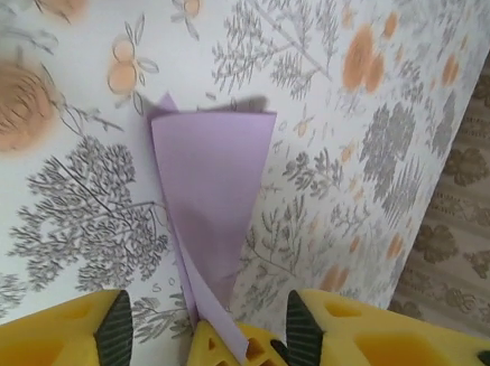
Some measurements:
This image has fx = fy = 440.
| fingertips to the paper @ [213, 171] | 12.2 cm |
